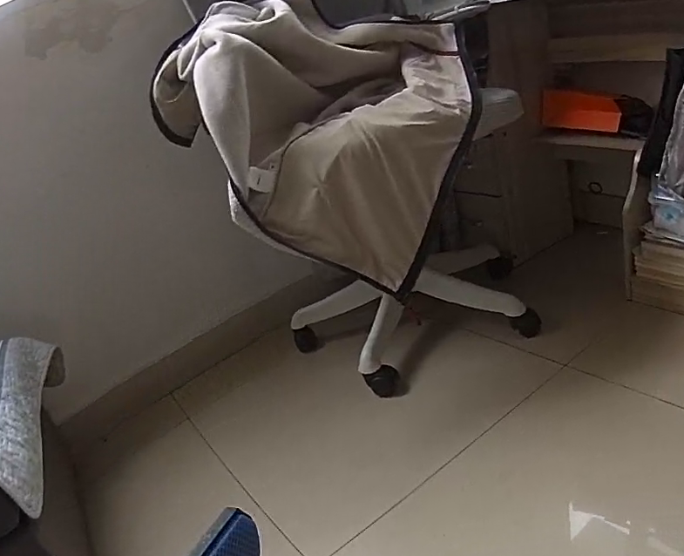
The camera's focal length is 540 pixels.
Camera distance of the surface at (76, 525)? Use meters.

0.832 meters.

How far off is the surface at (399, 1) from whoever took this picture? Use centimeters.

124.7 centimeters.

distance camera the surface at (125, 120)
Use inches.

46.2 inches.

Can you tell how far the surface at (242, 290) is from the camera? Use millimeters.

1410 millimeters.

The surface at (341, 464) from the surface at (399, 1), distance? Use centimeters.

109.2 centimeters.

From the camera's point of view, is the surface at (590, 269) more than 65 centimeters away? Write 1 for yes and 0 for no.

1

